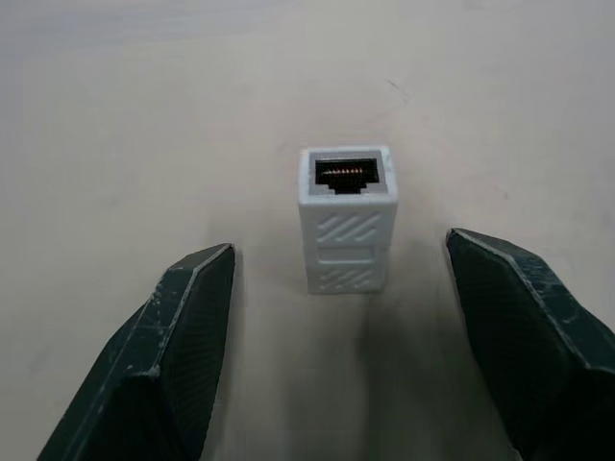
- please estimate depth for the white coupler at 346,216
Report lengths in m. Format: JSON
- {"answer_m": 0.081}
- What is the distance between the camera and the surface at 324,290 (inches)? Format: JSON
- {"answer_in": 3.8}
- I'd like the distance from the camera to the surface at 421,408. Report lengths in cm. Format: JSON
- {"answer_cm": 8.1}
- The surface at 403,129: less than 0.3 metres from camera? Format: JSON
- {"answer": true}
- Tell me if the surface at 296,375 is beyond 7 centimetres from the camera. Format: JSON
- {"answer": true}
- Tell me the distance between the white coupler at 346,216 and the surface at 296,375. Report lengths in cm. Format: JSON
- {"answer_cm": 3.8}
